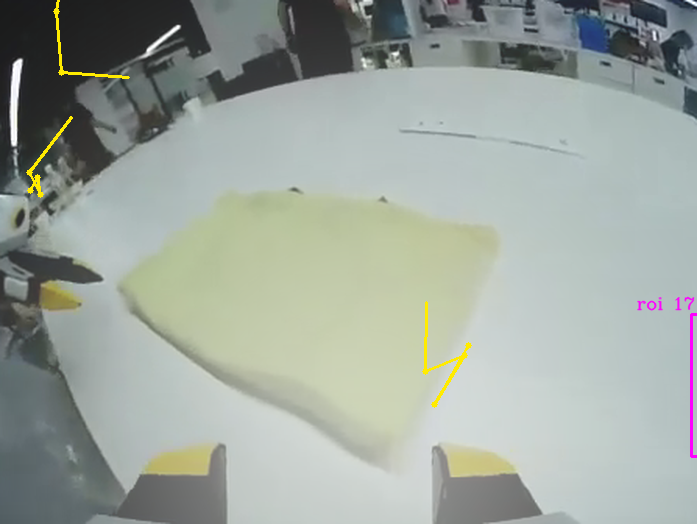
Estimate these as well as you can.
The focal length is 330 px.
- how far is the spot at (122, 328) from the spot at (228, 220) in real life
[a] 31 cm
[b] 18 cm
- [b]
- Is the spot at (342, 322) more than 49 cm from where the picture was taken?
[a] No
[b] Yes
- [a]
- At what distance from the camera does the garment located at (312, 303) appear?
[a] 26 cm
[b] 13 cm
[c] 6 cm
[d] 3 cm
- [a]
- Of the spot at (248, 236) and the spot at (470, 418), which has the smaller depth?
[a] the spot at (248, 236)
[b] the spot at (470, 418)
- [b]
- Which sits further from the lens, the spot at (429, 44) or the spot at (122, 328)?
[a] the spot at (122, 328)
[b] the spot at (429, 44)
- [b]
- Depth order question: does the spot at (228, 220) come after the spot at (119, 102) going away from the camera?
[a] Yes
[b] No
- [b]
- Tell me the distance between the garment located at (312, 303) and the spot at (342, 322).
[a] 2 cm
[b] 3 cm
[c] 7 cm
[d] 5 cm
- [b]
